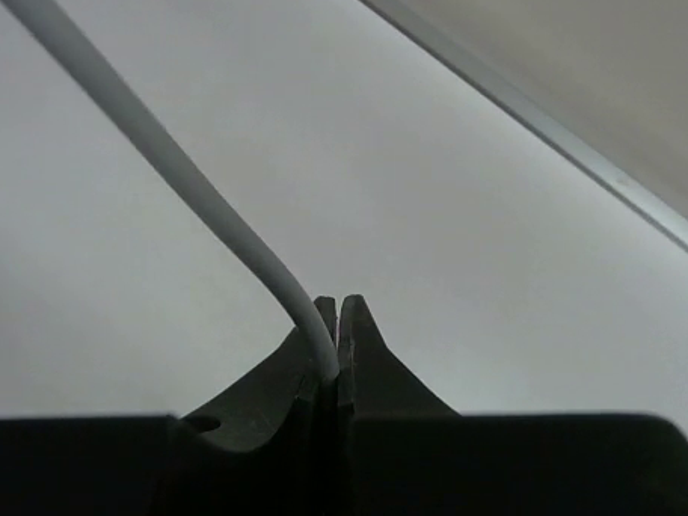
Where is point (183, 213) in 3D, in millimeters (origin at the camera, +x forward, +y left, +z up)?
(517, 138, 39)

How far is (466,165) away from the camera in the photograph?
1.737 ft

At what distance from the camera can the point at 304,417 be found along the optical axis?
0.258 feet

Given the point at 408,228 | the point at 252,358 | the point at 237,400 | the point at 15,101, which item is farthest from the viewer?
the point at 15,101

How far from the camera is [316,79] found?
56.3 cm

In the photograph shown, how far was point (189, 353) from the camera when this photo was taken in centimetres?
47.6

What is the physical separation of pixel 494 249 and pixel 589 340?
0.343 ft

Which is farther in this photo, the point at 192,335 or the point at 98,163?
the point at 98,163

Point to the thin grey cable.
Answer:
(133, 115)

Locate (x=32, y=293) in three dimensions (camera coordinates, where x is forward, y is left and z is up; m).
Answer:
(0.496, 0.256, -0.029)

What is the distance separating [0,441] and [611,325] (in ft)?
1.65

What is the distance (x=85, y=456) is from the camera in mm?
33

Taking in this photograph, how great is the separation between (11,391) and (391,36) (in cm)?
45.6

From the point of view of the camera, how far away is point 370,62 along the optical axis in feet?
1.86

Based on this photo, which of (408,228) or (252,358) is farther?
(408,228)

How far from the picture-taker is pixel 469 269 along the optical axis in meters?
0.50

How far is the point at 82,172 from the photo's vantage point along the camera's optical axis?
0.53 metres

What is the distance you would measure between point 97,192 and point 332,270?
0.22 m
